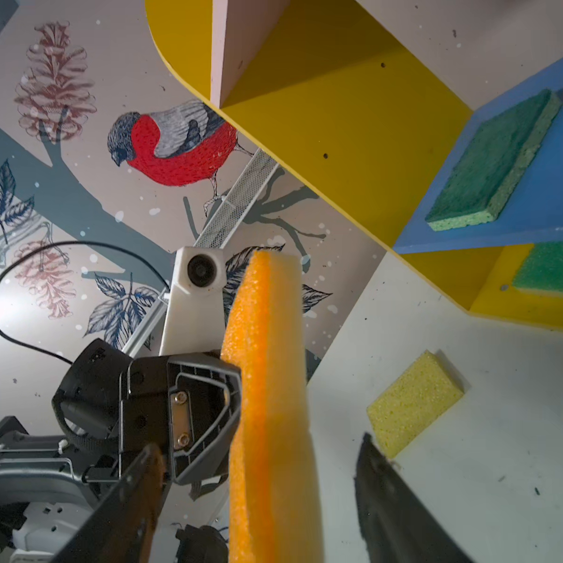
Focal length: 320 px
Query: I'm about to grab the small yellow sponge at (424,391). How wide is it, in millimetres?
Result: roughly 69 mm
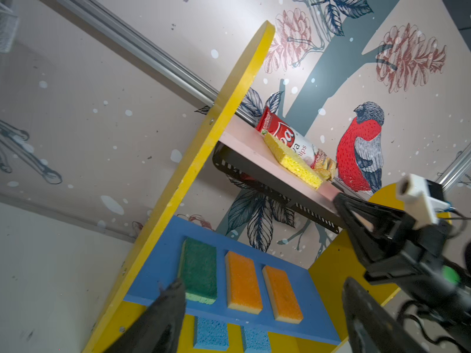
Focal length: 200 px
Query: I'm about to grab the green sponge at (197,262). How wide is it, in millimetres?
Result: roughly 71 mm
